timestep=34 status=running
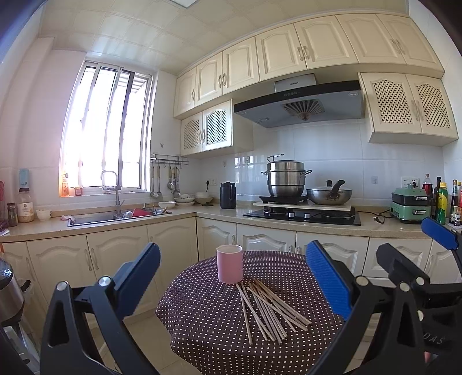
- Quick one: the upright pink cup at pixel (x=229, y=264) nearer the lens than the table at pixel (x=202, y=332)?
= nope
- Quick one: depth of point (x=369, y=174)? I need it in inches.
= 41.6
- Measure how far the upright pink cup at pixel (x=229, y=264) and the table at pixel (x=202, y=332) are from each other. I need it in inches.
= 9.4
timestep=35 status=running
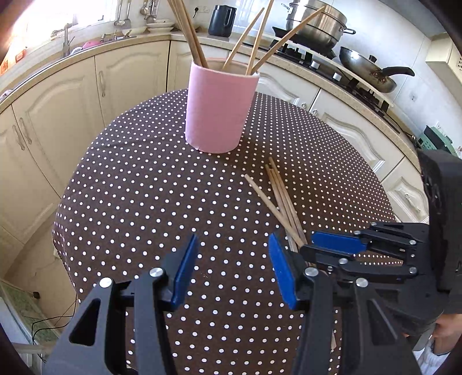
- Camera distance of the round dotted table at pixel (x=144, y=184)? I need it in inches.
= 7.0
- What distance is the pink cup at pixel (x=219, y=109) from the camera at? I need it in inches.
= 7.1
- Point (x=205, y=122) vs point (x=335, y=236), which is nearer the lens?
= point (x=335, y=236)
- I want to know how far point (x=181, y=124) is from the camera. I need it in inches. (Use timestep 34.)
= 75.2
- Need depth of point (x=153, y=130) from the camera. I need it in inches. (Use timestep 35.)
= 9.2
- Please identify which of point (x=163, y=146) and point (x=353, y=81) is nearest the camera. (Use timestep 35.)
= point (x=163, y=146)
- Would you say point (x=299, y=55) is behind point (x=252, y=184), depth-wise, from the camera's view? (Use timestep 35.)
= yep
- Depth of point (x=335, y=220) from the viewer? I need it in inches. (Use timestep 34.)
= 34.8
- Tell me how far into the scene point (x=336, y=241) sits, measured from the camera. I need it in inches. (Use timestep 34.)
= 30.0
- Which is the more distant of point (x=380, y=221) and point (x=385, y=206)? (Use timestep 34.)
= point (x=385, y=206)
